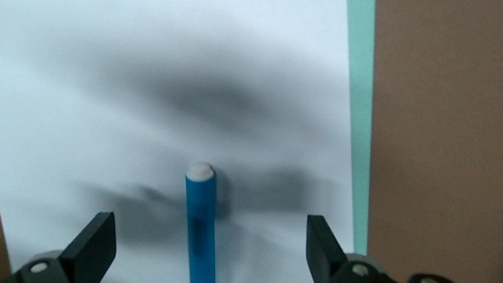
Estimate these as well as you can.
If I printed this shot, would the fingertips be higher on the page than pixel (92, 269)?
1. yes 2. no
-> 1.
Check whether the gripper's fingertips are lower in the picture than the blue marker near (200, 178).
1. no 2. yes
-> 2.
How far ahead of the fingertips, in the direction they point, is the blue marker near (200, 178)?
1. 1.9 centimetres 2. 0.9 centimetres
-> 1.
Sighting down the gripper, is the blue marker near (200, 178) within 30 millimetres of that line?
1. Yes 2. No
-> 1.
